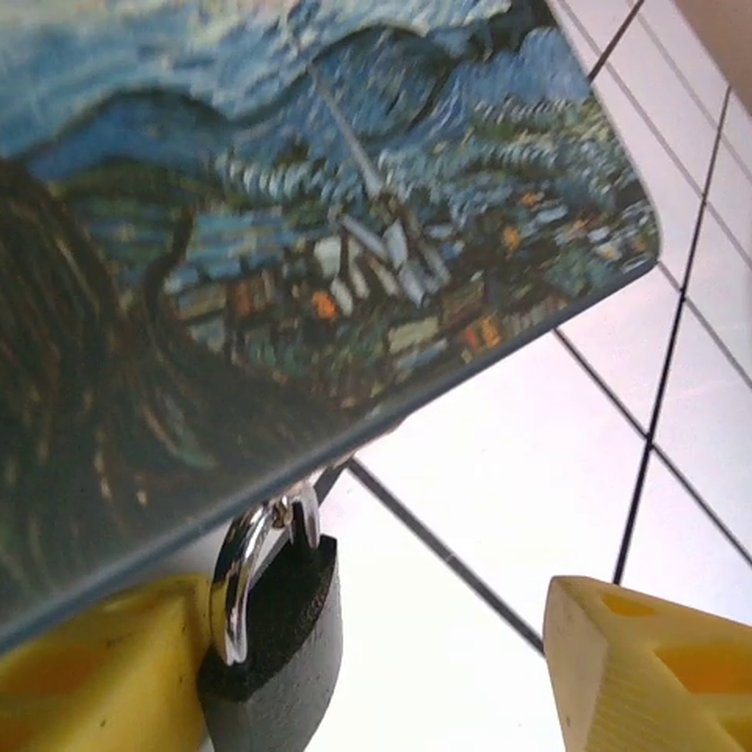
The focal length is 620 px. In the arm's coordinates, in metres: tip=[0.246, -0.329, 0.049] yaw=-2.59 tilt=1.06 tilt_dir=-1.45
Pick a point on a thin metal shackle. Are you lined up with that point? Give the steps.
Thin metal shackle: pixel (246, 533)
Going straight down, the gripper lands at: (346, 610)
Offset right in the image ≈ -0.021 m
Offset up in the image ≈ 0.008 m
Image right, in the arm's axes = (cos(yaw), sin(yaw)) = (cos(-2.59), sin(-2.59)) = (-0.852, -0.524)
Image up, in the arm's axes = (-sin(yaw), cos(yaw)) = (0.524, -0.852)
Move = offset right × image right + offset up × image up = -0.021 × (-0.852, -0.524) + 0.008 × (0.524, -0.852) = (0.022, 0.004) m
New position = tip + move = (0.246, -0.329) + (0.022, 0.004) = (0.268, -0.325) m
Length of the move = √(0.022² + 0.004²) = 0.022 m
Lined up (within 0.02 m)? 0.022 ≥ 0.02, so no
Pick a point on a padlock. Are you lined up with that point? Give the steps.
Padlock: pixel (271, 665)
Going straight down, the gripper lands at: (346, 610)
Offset right in the image ≈ -0.016 m
Offset up in the image ≈ -0.009 m
Image right, in the arm's axes = (cos(yaw), sin(yaw)) = (cos(-2.59), sin(-2.59)) = (-0.852, -0.524)
Image up, in the arm's axes = (-sin(yaw), cos(yaw)) = (0.524, -0.852)
Move = offset right × image right + offset up × image up = -0.016 × (-0.852, -0.524) + (-0.009) × (0.524, -0.852) = (0.009, 0.016) m
New position = tip + move = (0.246, -0.329) + (0.009, 0.016) = (0.255, -0.313) m
Length of the move = √(0.009² + 0.016²) = 0.018 m
Lined up (within 0.02 m)? 0.018 < 0.02, so yes
